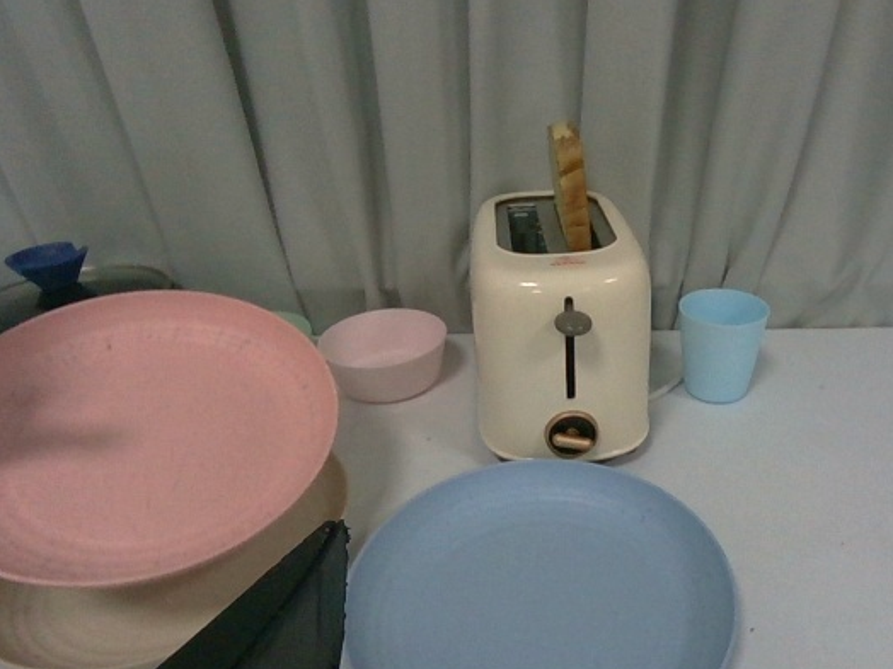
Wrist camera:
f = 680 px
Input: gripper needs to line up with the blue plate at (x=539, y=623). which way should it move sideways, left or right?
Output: left
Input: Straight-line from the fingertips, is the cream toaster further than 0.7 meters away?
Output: no
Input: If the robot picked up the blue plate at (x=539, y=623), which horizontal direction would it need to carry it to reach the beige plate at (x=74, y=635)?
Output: left
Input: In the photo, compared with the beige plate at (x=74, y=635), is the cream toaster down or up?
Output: up
